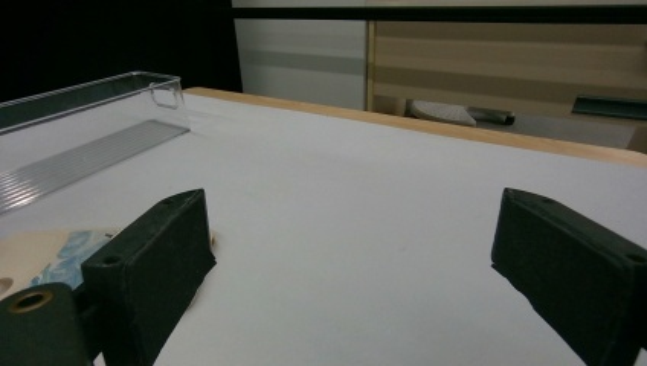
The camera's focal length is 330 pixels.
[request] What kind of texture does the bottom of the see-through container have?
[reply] It has a ribbed texture of parallel lines.
[request] Check which of pixel [475, 301] and pixel [229, 231] is farther from the camera.
[reply] pixel [229, 231]
[request] Which has the lower depth value, pixel [374, 101] or pixel [626, 69]?
[reply] pixel [626, 69]
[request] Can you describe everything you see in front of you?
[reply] I see a white tabletop with a pale wooden edge, with my two dark gripper fingers reaching in from either side. A clear plastic container is on the left, and a cream item with a blue pattern is partly hidden behind my left finger. Beyond the table there are pale panels, a dark horizontal bar and a few objects that are hard to make out.
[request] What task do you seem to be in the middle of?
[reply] I can't tell for certain, but my gripper is open and empty over the table, so I may be about to pick something up or have just let go.
[request] Can you tell how far the point located at [37, 260] is from the camera?
[reply] 25 cm
[request] Depth check: is pixel [473, 321] in front of pixel [606, 333] from the camera's point of view?
[reply] no
